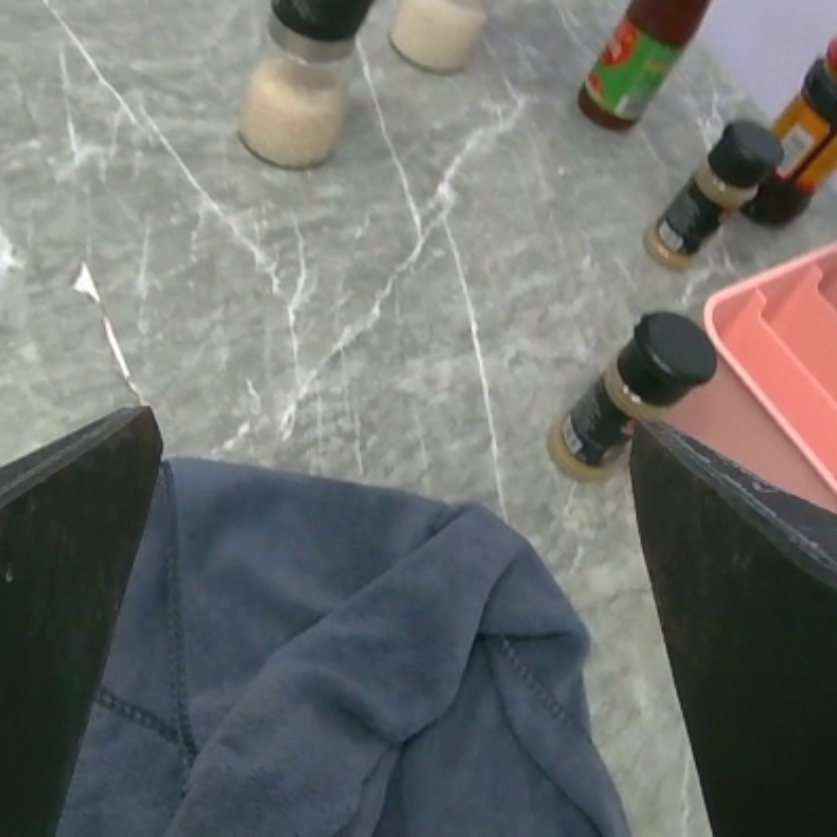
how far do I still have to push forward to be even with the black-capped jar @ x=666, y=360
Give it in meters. Around 0.145 m to go.
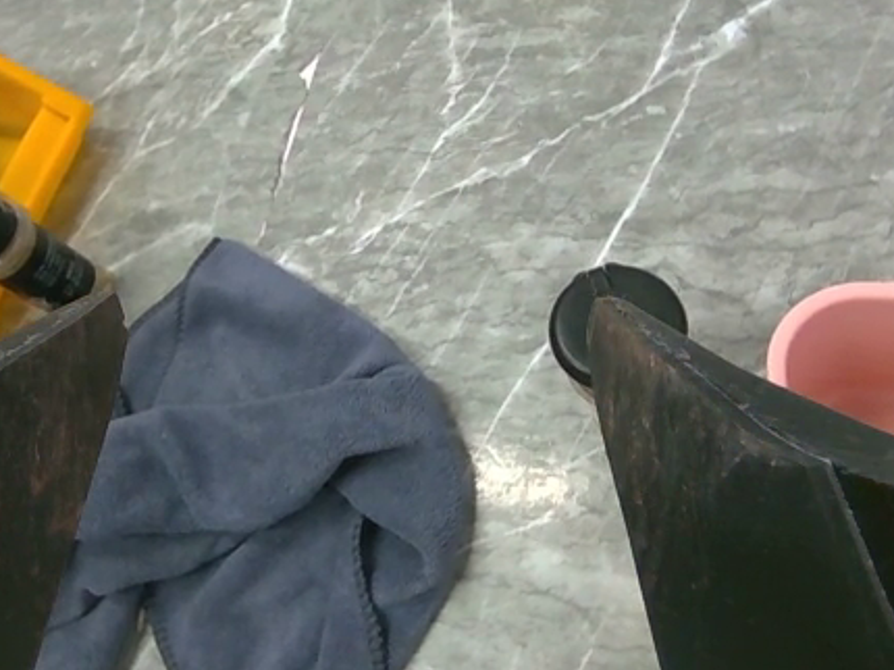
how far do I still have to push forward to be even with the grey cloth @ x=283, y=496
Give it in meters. Around 0.046 m to go.
